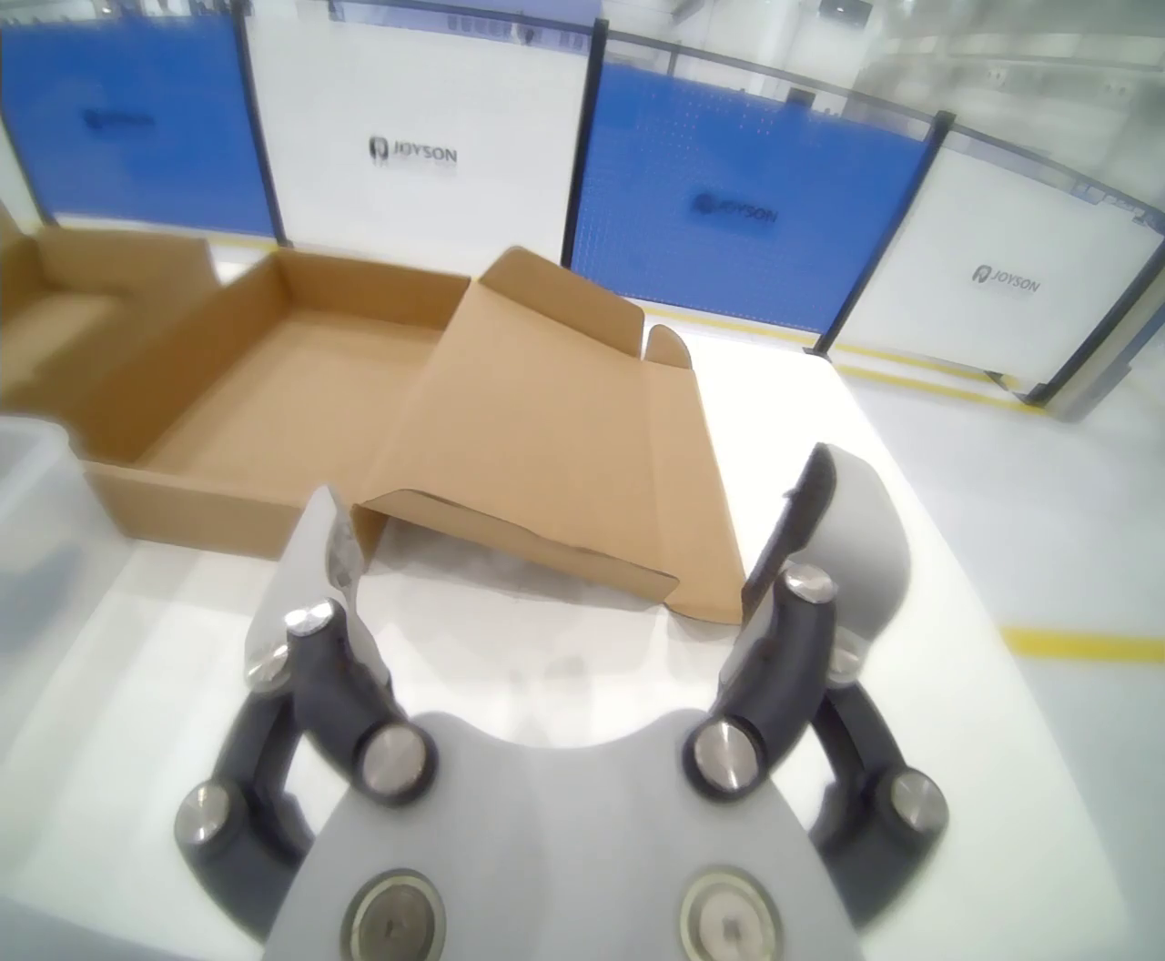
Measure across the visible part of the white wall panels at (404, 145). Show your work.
Real size ~ 143.8 cm
Edge pixels: (263, 128), (572, 167)
Size in pixels = sqrt((572 - 263)**2 + (167 - 128)**2) = 311 px
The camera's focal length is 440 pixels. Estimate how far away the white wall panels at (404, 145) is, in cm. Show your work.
Distance from the camera = focal length * real size / size in pixels = 440 * 143.8 / 311 = 203.4 cm
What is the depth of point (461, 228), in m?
2.179
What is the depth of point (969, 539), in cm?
162.7
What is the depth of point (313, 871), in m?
0.050
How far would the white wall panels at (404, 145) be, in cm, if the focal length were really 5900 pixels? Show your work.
Distance from the camera = focal length * real size / size in pixels = 5900 * 143.8 / 311 = 2728.0 cm
